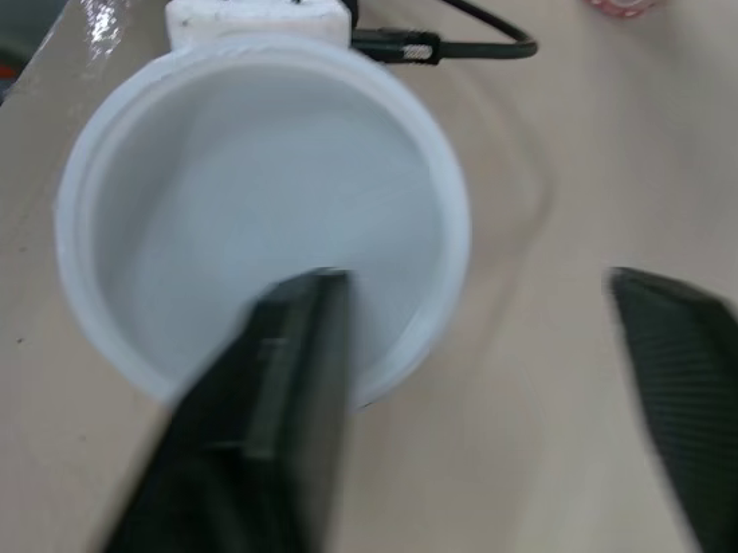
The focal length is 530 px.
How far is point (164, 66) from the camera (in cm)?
8.4
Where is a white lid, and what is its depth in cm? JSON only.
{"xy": [263, 263], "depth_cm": 10.3}
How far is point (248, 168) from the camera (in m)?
0.10
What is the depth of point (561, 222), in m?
0.26
